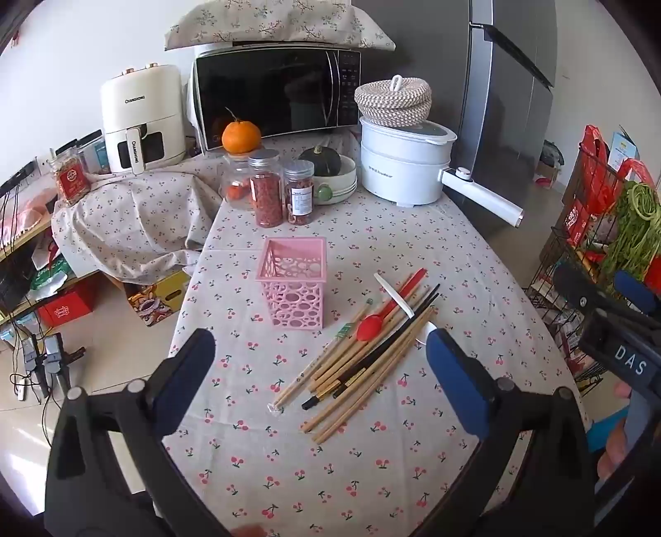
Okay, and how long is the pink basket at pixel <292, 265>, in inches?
4.6 inches

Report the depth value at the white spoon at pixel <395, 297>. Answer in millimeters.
360 millimeters

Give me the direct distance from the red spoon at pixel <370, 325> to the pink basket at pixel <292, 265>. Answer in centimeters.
13.1 centimeters

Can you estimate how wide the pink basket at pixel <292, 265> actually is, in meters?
0.069 meters

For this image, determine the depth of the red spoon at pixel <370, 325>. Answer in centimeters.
32.2 centimeters

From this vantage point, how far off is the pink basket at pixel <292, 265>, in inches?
13.5 inches

